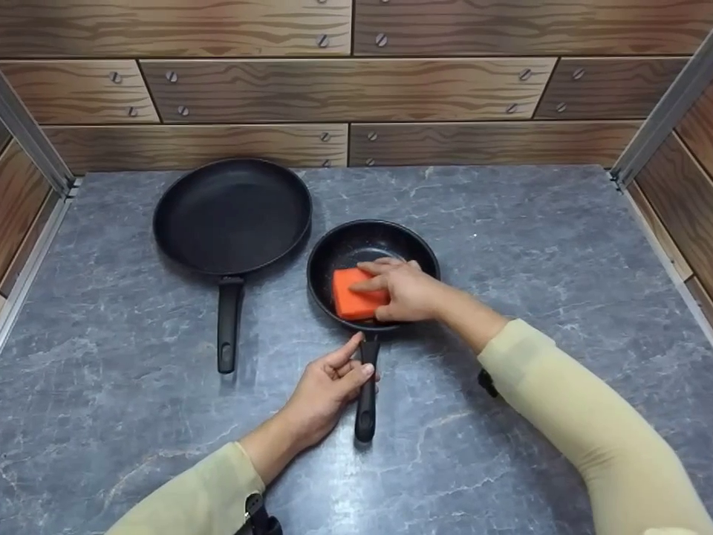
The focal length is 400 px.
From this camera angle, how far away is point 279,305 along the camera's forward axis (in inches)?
25.88

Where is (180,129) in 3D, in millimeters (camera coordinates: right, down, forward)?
(-338, -265, 756)

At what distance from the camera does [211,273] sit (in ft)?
2.239

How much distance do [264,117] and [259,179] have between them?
0.382ft

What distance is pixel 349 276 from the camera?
67.4 cm

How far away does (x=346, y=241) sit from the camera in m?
0.710

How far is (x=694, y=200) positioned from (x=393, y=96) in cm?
57.2

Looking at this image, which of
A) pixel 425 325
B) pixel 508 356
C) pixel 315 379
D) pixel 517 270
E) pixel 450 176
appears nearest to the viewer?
pixel 508 356

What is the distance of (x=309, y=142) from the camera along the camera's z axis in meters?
0.802

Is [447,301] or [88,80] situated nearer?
[447,301]

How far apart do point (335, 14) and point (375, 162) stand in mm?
306

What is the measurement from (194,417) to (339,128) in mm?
560

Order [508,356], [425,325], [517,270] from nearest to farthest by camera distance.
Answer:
[508,356] → [425,325] → [517,270]

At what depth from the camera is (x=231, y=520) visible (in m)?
0.438

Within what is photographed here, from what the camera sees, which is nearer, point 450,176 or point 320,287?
point 320,287

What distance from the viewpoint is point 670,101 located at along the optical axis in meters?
0.760

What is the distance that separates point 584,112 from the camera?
78.5cm

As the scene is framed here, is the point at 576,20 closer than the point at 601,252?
Yes

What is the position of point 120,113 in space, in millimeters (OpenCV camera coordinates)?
(-431, -282, 715)

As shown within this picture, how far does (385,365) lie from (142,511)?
1.137 feet

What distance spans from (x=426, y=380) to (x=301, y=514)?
241 millimetres

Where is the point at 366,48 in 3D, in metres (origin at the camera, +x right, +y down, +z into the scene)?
(0.017, -0.358, 0.653)

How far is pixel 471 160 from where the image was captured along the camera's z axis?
86.4 cm
